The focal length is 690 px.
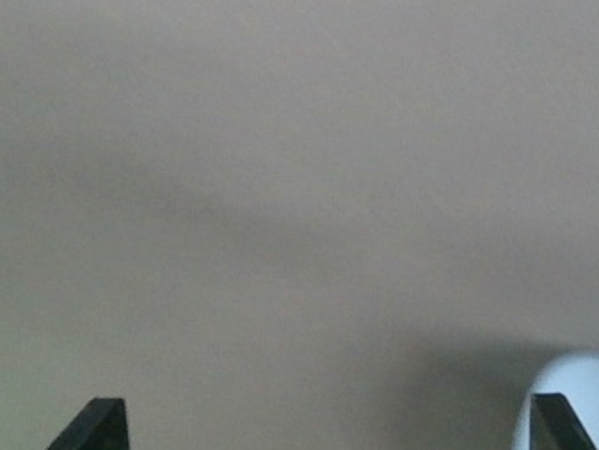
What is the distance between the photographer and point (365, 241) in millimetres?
323

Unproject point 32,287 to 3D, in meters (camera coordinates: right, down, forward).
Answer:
(-0.141, 0.032, 0.387)

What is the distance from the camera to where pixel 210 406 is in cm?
37.7

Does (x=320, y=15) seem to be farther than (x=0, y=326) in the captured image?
No

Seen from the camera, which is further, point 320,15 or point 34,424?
point 34,424

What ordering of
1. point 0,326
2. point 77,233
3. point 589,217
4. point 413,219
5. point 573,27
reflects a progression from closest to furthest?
point 573,27
point 589,217
point 413,219
point 77,233
point 0,326

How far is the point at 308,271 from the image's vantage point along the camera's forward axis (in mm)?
337

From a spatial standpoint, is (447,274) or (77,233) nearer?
(447,274)

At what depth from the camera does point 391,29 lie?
29.0 cm

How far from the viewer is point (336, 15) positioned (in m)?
0.29

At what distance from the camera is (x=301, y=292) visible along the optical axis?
0.34m

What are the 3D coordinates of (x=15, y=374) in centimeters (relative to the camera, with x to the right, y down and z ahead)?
(-15.7, 8.3, 40.9)

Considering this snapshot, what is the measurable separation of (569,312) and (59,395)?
0.28 m

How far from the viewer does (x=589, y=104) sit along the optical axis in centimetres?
27.5

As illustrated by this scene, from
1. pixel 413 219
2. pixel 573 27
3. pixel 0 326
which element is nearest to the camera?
pixel 573 27

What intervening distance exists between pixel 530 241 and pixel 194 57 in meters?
0.17

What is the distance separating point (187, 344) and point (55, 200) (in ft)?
0.33

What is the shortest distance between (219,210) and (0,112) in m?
0.12

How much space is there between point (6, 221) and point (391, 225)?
0.20 metres

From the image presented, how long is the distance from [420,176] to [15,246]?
0.22 metres

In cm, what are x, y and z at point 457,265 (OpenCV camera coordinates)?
(7.3, 1.9, 31.4)

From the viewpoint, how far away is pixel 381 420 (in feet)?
1.15

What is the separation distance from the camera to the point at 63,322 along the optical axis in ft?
1.27
